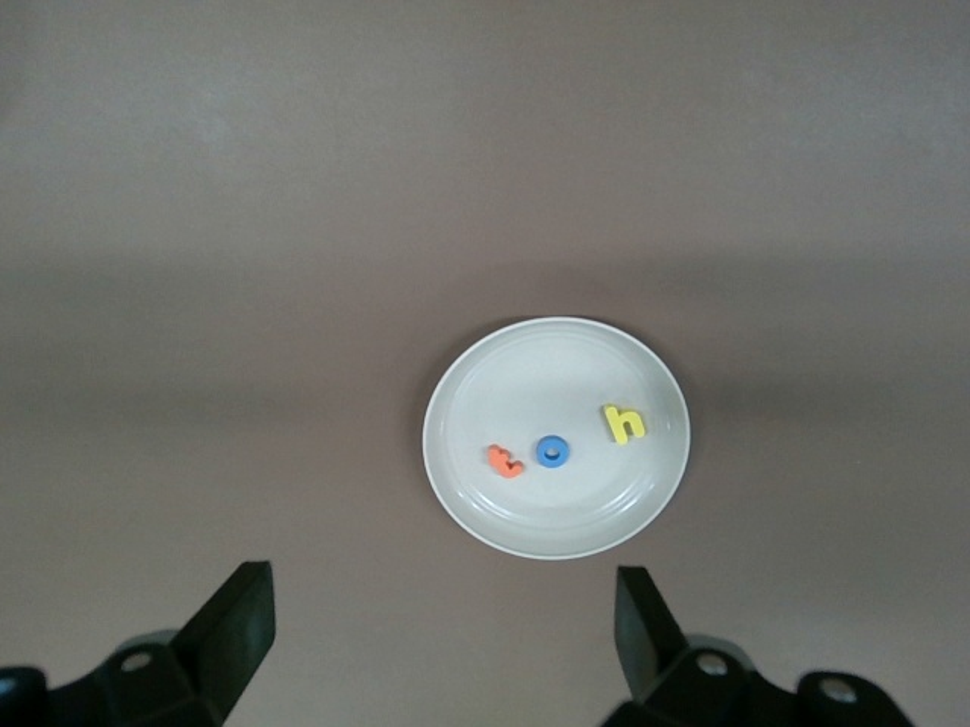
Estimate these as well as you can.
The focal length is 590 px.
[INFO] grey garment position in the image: Grey garment not found.
